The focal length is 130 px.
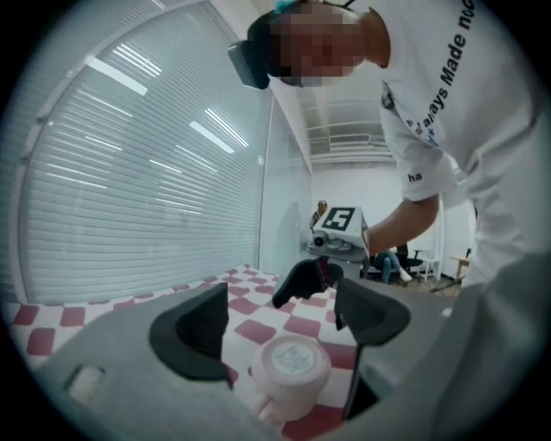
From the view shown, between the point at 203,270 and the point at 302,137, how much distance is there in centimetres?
259.8

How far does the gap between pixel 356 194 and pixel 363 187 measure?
27.1 centimetres

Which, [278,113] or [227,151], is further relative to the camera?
[278,113]

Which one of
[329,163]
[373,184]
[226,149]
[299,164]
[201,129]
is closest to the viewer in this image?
[201,129]

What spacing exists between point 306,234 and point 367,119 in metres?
2.886

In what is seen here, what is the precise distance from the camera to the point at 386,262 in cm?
179.9

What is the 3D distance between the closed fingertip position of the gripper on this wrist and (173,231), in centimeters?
50.0

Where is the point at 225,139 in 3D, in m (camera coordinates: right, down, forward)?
(-0.303, -0.439, 0.622)

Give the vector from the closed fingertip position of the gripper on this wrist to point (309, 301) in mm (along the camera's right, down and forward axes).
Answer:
(96, 238, 294)

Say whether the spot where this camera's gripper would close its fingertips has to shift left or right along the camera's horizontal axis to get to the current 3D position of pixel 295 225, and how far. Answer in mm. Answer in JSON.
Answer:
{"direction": "right", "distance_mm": 219}

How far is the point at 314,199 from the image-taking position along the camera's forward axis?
3.216 metres

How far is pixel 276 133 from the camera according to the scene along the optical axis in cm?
122.2

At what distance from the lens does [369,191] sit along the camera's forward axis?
9.283ft

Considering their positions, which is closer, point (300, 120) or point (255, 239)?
point (255, 239)

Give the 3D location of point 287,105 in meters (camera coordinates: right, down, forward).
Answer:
(0.098, -1.557, 1.438)

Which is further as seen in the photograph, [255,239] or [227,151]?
[255,239]

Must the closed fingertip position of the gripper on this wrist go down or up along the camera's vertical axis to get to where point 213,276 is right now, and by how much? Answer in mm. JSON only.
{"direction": "down", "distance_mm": 222}

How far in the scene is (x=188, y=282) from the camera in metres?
0.439

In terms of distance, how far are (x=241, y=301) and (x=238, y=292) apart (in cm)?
6.2

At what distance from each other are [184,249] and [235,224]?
32.4 centimetres

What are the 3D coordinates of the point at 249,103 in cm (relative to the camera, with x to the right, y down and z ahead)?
(-23.2, -87.3, 77.5)

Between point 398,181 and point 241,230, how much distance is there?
3.907m

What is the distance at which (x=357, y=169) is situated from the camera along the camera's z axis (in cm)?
301.5

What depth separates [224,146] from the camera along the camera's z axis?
2.041ft

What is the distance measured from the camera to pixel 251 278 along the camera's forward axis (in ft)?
1.944

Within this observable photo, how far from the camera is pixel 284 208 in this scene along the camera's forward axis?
144.1cm

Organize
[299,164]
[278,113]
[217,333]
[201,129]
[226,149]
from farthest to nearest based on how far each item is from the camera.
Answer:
[299,164] > [278,113] > [226,149] > [201,129] > [217,333]
